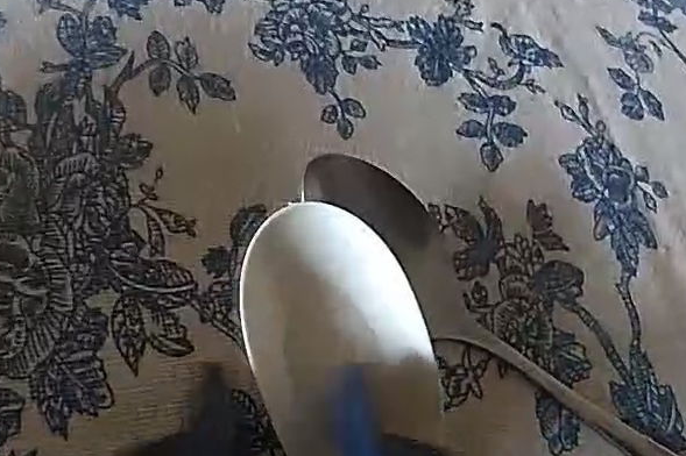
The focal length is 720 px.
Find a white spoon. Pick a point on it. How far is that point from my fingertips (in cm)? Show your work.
Where the fingertips would meet: pixel (285, 394), depth ≈ 13.1 cm
White spoon: pixel (323, 296), depth ≈ 12.3 cm
Forward = object depth - fingertip depth = 12.3 - 13.1 = -0.8 cm
Right of the fingertips ≈ 0.6 cm
Down from the fingertips ≈ -2.0 cm
Distance = √(forward² + right² + down²) = √((-0.8)² + 0.6² + (-2.0)²) = 2.2 cm
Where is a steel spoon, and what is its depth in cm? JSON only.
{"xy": [355, 185], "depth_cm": 13.9}
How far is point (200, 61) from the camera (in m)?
0.169
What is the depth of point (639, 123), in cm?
18.2
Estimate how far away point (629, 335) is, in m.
0.149
